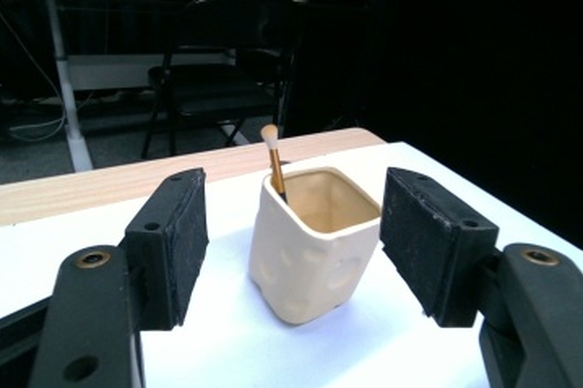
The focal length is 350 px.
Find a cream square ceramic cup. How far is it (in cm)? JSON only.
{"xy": [314, 241], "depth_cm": 23.7}
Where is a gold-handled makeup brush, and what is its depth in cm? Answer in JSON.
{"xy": [268, 132], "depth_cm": 26.7}
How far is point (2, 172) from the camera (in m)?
1.35
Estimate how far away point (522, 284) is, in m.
0.06
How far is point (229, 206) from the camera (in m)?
0.42
